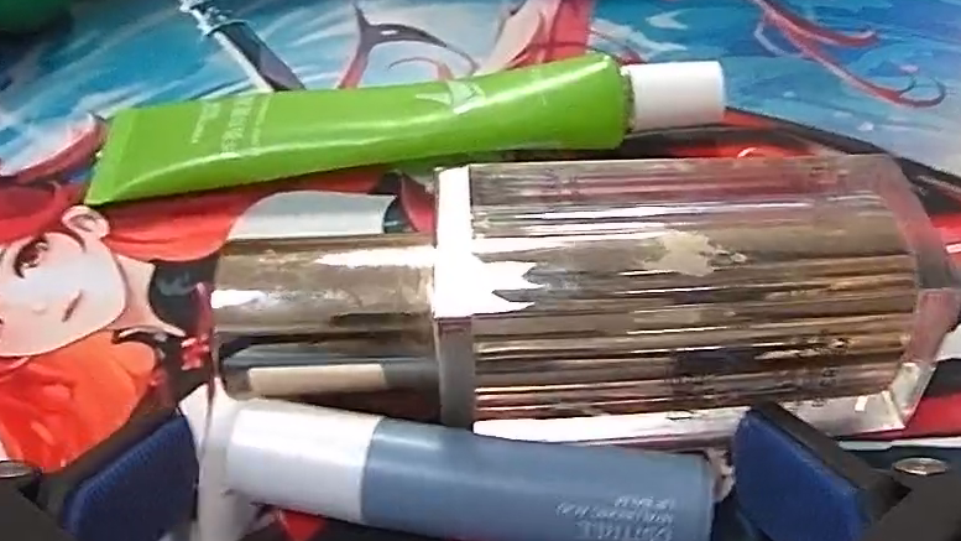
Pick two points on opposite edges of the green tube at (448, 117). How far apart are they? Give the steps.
Real size ≈ 15.4 cm
Edge pixels: (98, 156), (722, 88)
Size in the image = √((722 - 98)² + (156 - 88)²) = 628 px
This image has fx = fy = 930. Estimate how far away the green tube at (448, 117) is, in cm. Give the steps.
Distance from the camera = focal length × real size / size in the image = 930 × 15.4 / 628 = 22.8 cm
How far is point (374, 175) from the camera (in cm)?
21.5
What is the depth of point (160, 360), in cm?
17.3
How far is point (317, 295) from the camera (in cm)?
14.9
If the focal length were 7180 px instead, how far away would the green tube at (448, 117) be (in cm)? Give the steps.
Distance from the camera = focal length × real size / size in the image = 7180 × 15.4 / 628 = 176.1 cm
